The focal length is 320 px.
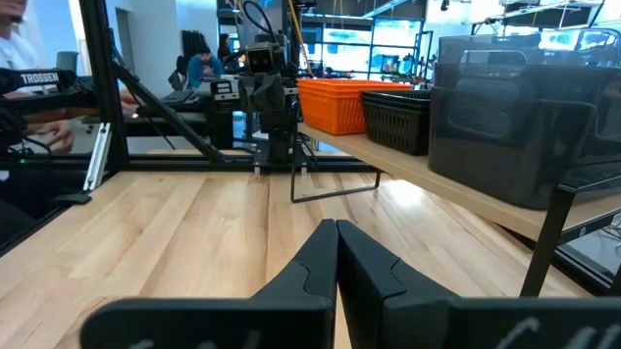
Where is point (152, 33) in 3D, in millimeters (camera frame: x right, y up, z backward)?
(-2227, 1986, -4437)

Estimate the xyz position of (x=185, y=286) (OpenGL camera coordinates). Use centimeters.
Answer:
(-14.2, -12.9, -36.0)

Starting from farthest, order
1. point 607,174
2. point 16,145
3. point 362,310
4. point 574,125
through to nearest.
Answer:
point 16,145
point 607,174
point 574,125
point 362,310

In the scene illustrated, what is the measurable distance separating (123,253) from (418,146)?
0.398 m

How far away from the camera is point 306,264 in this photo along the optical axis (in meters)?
0.070

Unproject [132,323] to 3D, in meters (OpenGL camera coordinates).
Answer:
(-0.019, -0.016, -0.034)

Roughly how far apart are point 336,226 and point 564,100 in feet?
0.679

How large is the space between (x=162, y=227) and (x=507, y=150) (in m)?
0.457

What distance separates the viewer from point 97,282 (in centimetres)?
35.8

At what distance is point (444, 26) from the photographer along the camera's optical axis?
4539 millimetres

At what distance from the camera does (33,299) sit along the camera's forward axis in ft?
1.079

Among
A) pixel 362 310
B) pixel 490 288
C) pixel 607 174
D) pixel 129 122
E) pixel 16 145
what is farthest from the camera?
pixel 129 122

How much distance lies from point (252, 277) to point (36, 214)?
1.323 ft

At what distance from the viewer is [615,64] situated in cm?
20.7

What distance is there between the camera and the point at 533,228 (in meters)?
0.224

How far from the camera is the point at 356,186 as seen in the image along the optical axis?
0.676m

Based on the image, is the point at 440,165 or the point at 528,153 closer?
the point at 528,153

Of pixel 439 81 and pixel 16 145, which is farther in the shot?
pixel 16 145

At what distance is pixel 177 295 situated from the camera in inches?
13.61

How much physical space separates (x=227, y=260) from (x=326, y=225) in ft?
1.145

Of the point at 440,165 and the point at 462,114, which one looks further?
the point at 440,165

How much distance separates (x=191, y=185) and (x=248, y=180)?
115mm

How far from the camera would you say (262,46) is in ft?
1.796
